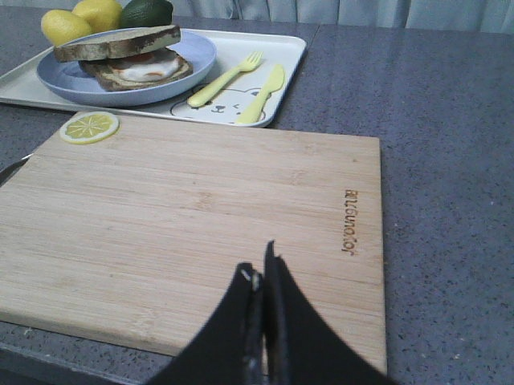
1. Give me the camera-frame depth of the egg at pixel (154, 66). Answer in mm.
469
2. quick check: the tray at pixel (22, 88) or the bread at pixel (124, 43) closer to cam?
bread
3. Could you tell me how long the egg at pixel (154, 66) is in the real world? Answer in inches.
3.0
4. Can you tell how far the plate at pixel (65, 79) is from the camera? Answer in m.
0.506
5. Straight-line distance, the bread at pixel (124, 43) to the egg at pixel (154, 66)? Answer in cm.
4.1
